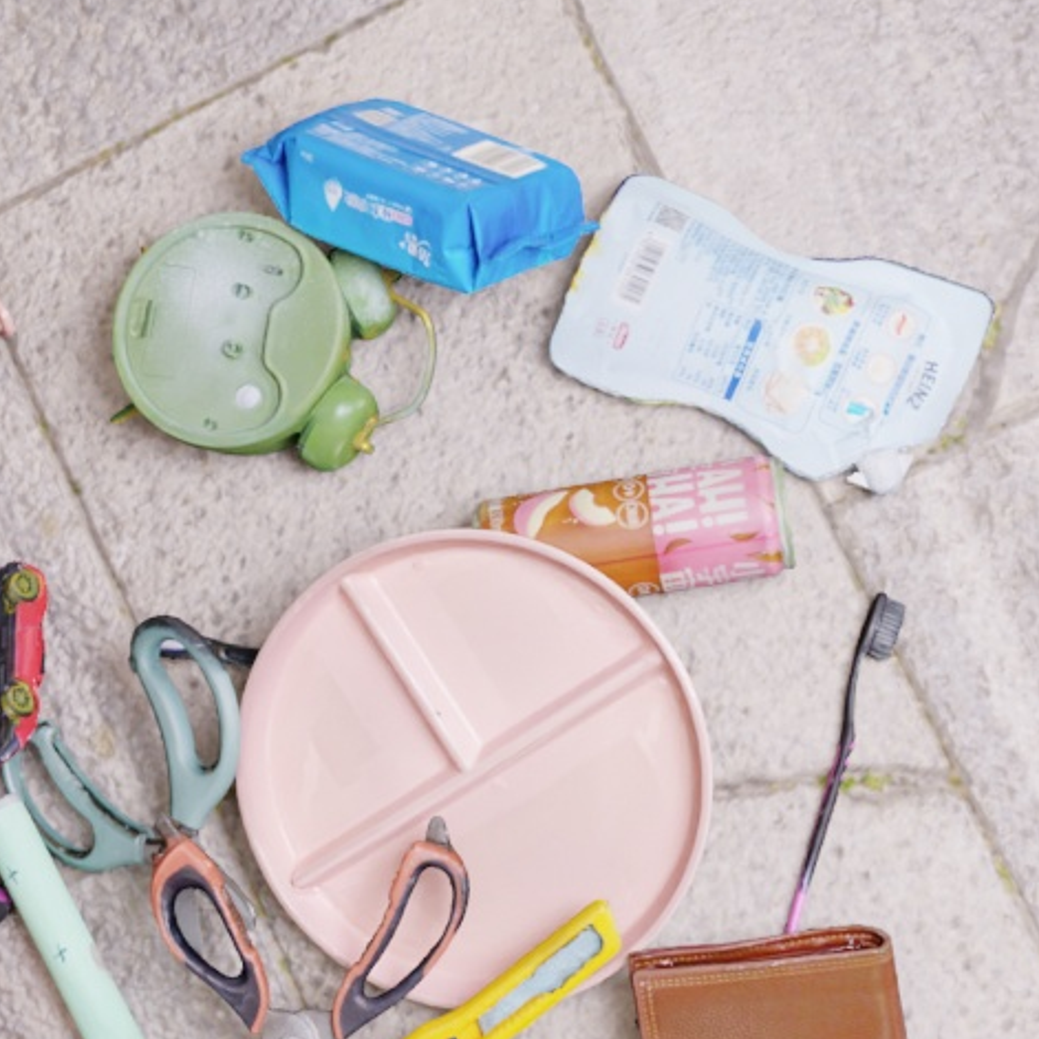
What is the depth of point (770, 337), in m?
0.95
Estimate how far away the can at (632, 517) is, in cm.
96.0
